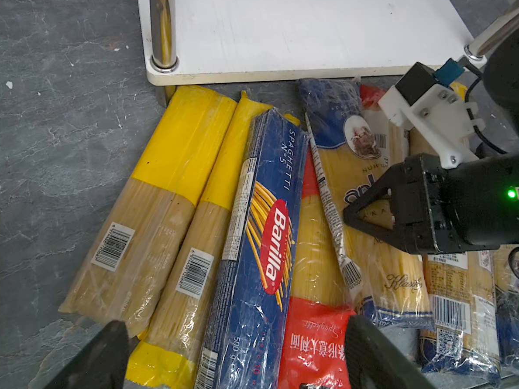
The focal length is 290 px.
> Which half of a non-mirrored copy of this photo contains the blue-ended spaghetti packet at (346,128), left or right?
Right.
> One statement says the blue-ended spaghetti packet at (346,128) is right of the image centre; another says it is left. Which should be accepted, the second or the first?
The first.
